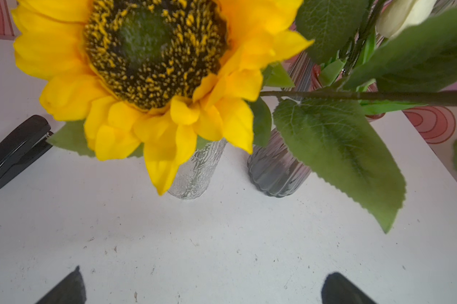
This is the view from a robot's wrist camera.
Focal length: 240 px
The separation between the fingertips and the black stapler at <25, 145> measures 35.3cm.
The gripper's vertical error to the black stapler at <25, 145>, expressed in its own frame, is 6.2cm down.
